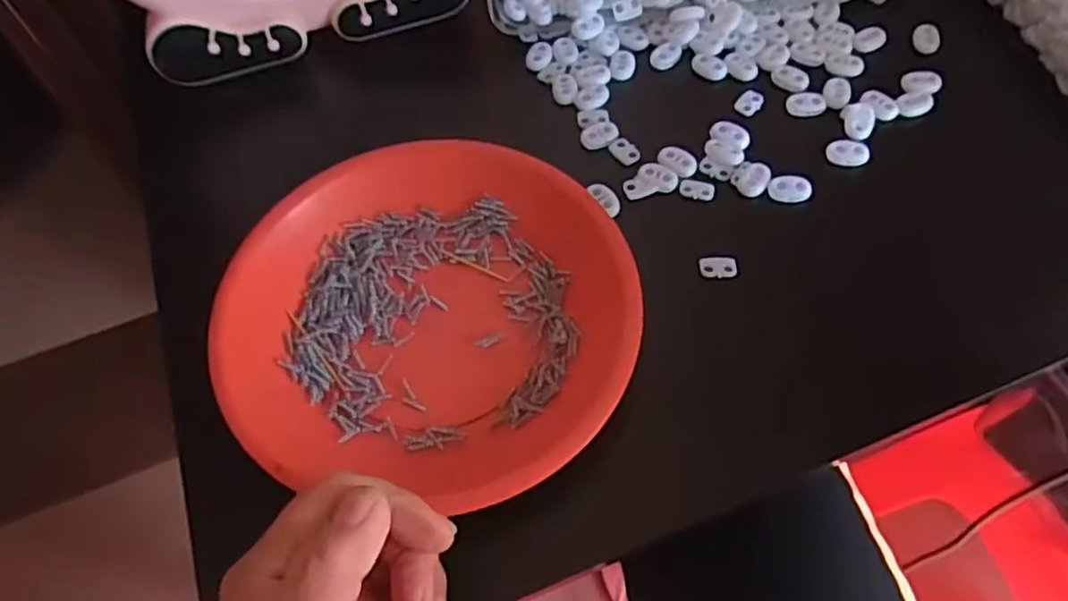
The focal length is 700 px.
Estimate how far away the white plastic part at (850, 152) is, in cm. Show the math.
Endpoints: (824, 153), (870, 153)
True span ~ 2.6 cm
Span in pixels = 870 - 824 = 46 px
Depth = focal length * true span / span in pixels = 700 * 2.6 / 46 = 39.6 cm
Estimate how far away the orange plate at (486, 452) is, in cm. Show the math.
Endpoints: (207, 328), (642, 328)
True span ~ 21.1 cm
Span in pixels = 642 - 207 = 435 px
Depth = focal length * true span / span in pixels = 700 * 21.1 / 435 = 34.0 cm
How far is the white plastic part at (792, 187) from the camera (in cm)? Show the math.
Endpoints: (767, 189), (812, 189)
True span ~ 2.5 cm
Span in pixels = 812 - 767 = 45 px
Depth = focal length * true span / span in pixels = 700 * 2.5 / 45 = 38.9 cm
